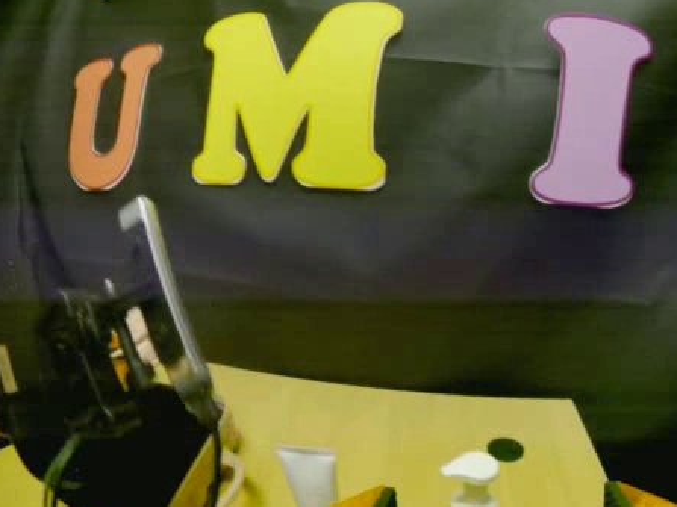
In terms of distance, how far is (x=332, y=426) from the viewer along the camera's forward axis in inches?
27.84

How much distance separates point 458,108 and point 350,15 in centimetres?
25.4

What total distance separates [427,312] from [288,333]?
246 mm

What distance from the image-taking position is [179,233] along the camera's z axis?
34.54 inches

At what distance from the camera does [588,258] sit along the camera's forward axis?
2.329 feet

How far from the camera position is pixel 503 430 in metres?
0.678

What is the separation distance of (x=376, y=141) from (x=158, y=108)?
1.418 feet

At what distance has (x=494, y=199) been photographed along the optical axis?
72.6 centimetres

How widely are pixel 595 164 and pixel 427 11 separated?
0.382 m

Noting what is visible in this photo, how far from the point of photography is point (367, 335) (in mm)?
818

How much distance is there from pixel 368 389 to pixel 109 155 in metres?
0.724

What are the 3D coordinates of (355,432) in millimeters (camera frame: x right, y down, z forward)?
(14, 292, 690)

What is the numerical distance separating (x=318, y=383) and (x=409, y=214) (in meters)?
0.362

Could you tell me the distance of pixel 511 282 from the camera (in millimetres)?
745

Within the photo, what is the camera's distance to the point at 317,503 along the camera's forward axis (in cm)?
42.1

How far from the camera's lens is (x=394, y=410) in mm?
746

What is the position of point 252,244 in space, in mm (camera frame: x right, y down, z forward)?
(-147, -21, 839)

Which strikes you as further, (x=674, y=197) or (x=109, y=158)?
(x=109, y=158)

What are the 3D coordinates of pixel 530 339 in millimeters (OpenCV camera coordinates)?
(311, 157, 755)
